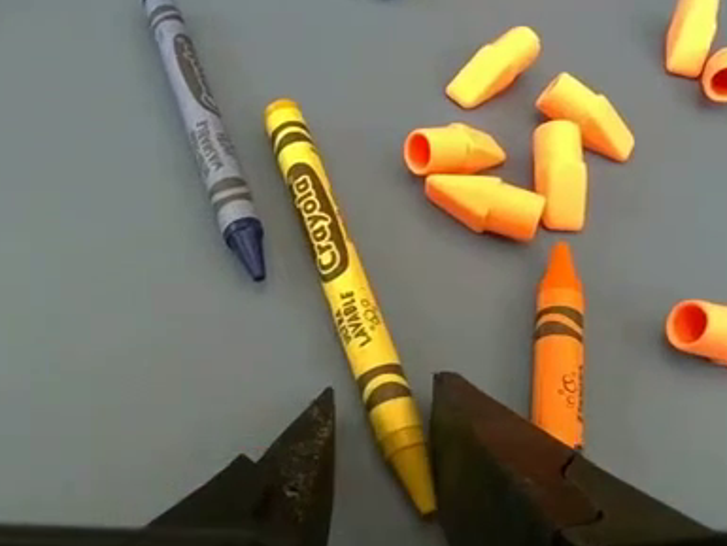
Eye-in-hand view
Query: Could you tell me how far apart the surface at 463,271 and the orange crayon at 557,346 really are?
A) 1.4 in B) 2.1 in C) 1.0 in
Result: C) 1.0 in
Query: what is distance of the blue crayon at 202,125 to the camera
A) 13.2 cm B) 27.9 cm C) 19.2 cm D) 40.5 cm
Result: A) 13.2 cm
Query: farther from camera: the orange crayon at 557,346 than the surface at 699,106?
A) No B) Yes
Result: A) No
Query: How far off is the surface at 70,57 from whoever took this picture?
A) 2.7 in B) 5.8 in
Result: B) 5.8 in
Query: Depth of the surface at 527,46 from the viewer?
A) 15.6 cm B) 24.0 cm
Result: A) 15.6 cm
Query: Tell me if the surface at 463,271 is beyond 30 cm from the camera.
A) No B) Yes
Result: A) No
